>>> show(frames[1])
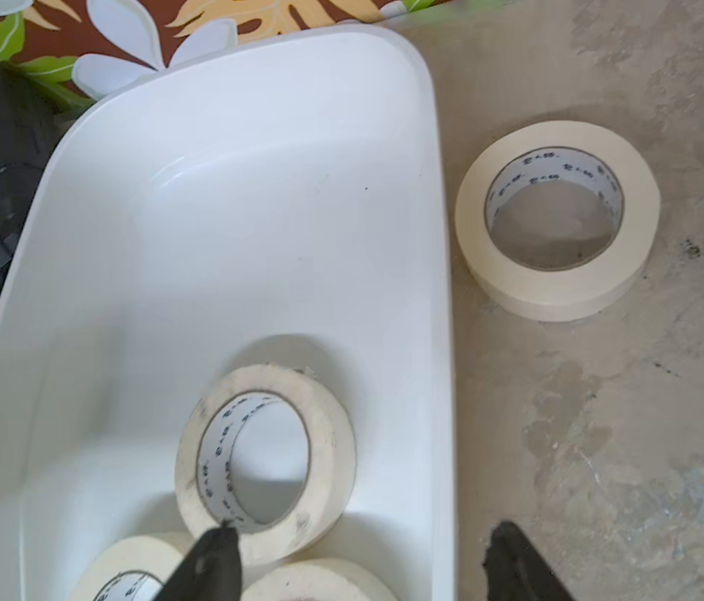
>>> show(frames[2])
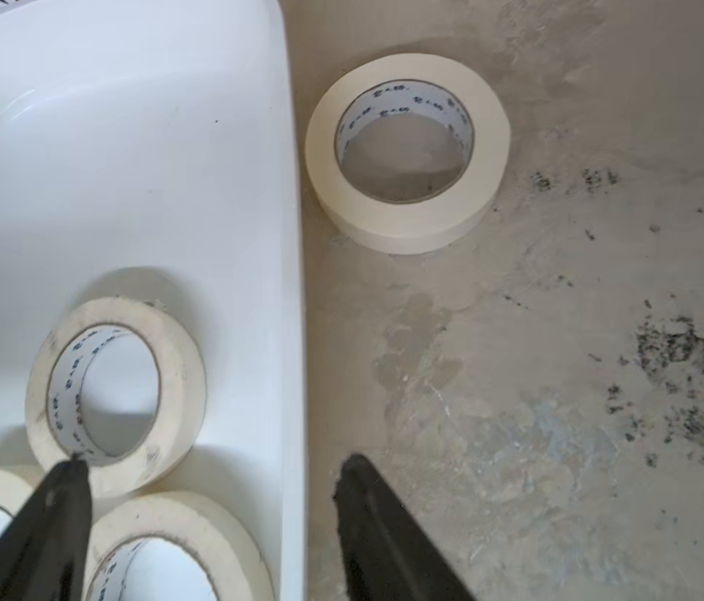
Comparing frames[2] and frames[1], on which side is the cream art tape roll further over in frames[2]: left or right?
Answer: Left
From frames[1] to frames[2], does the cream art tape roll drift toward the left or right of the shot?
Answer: Left
